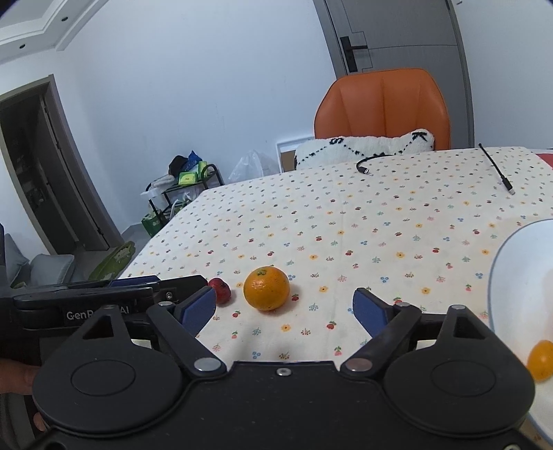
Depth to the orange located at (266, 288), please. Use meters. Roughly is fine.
0.21 meters
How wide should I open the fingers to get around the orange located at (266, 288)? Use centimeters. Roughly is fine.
4 centimeters
